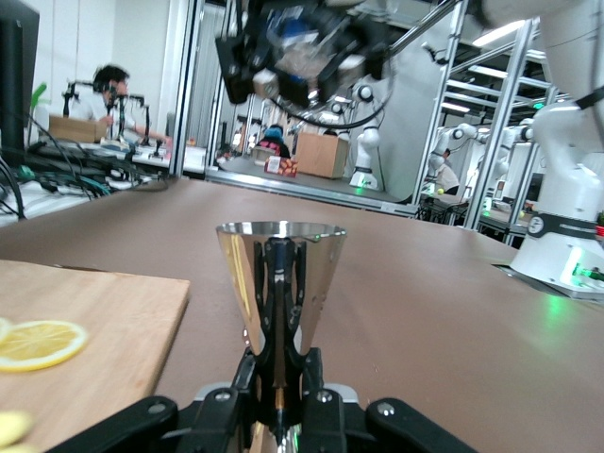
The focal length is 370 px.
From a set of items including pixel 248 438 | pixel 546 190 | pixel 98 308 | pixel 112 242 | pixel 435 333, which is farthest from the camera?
pixel 546 190

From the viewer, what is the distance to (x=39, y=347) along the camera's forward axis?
24.2cm

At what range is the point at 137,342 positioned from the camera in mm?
276

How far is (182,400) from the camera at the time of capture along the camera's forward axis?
0.248 m

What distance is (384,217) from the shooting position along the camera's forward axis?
1.360m

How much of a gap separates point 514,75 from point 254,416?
5.149 feet

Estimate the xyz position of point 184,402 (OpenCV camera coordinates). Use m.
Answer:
(-0.082, 0.117, 0.248)

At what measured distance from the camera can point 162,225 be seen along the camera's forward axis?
68.4 centimetres

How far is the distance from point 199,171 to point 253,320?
1838mm

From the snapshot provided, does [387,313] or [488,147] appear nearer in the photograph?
[387,313]

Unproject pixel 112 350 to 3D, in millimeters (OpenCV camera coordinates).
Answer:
(-138, 86, 260)

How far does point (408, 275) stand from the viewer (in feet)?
2.180

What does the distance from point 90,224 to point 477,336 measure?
1.977 ft

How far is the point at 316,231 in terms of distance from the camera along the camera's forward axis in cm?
14.1

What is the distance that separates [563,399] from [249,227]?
372 mm

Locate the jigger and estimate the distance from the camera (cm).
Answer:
[281,279], 11.5 cm

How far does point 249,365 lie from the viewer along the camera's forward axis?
0.143 meters

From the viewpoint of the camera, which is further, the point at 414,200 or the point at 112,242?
the point at 414,200
